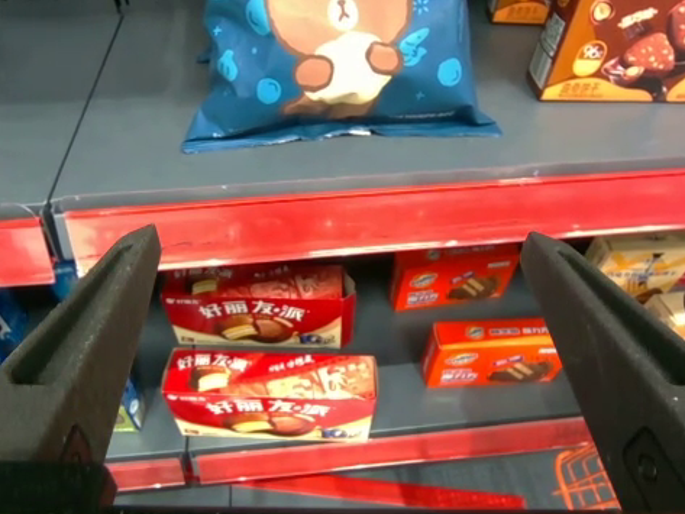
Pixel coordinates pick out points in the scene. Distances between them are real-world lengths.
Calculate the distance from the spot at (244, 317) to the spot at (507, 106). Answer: 39.9 cm
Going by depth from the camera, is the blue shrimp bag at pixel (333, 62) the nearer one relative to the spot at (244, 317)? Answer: Yes
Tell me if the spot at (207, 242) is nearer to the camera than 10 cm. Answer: No
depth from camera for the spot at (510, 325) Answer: 58.0 cm
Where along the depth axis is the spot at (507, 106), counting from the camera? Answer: 33.2 cm
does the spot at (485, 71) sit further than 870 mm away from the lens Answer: No
